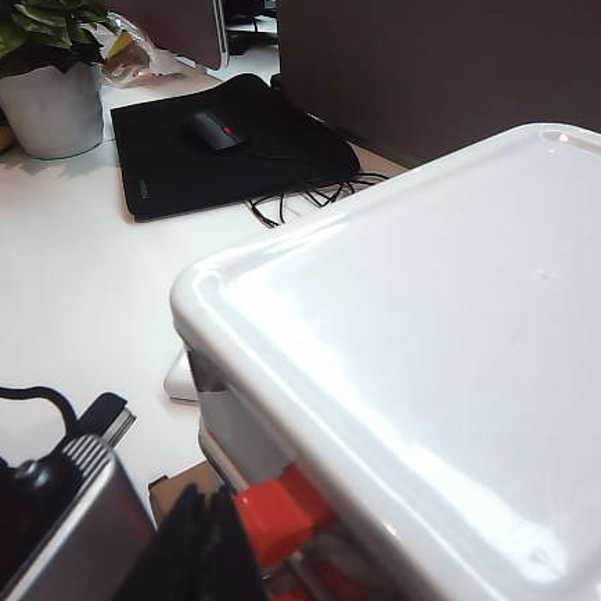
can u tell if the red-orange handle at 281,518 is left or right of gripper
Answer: right
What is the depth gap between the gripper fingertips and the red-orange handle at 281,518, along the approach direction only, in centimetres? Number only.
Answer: 2.6
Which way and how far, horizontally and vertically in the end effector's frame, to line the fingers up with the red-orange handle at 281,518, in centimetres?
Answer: 1.1 to the right and 3.6 down
